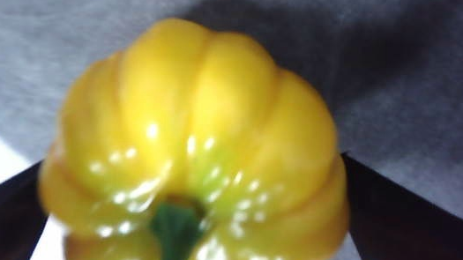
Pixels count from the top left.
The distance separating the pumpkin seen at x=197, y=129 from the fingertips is 46 millimeters.
